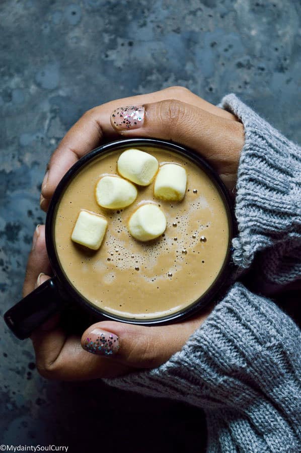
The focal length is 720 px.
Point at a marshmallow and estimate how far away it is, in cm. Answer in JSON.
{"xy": [137, 166], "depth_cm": 37.0}
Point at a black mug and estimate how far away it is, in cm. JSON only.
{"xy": [70, 295], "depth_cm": 37.4}
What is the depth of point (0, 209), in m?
0.467
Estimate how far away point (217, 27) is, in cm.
47.6
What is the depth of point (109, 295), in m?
0.381
